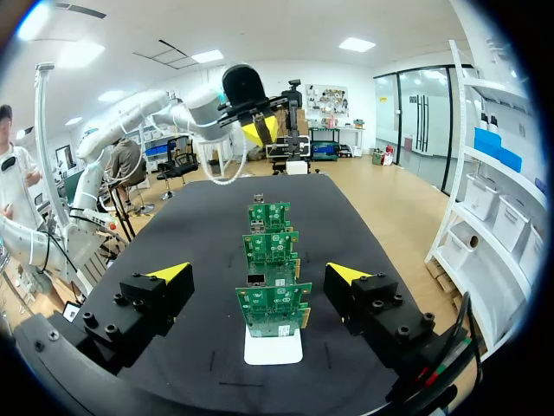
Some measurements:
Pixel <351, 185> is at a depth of eight feet.
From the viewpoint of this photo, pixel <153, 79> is eleven feet away.
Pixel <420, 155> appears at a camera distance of nine feet.
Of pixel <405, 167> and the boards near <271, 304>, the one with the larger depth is pixel <405, 167>.
